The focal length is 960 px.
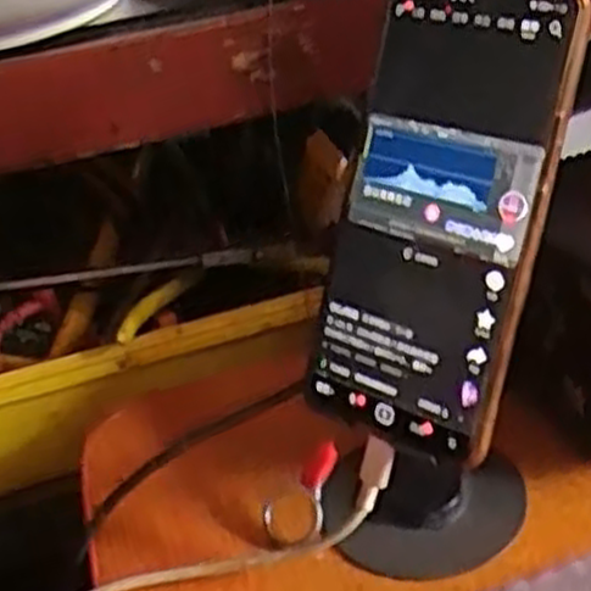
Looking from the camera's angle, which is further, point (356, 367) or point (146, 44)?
point (146, 44)

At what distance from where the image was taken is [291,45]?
424 millimetres

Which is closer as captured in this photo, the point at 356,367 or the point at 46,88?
the point at 356,367

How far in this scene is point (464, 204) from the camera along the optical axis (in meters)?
0.33

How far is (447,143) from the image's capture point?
331 millimetres

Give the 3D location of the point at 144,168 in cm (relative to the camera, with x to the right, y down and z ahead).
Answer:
(-8.6, -7.3, 54.9)

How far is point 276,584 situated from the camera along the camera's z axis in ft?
1.20

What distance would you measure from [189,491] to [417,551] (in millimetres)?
97

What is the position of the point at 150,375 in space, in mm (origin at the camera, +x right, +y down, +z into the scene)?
(-75, 41, 504)

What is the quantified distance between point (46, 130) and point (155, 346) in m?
0.14

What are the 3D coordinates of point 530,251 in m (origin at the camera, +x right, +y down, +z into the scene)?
(0.078, -0.015, 0.316)

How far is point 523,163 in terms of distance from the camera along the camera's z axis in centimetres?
31.1

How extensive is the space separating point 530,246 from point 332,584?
0.482ft

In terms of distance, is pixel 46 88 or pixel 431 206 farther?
pixel 46 88

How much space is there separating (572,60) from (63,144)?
0.708 feet

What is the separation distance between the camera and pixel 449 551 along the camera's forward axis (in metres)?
0.38

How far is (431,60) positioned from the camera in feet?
1.51

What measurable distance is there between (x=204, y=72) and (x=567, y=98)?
0.17 meters

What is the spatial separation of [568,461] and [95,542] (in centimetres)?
19.7

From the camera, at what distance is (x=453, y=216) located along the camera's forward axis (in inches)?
12.96

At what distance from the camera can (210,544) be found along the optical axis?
39.7 centimetres
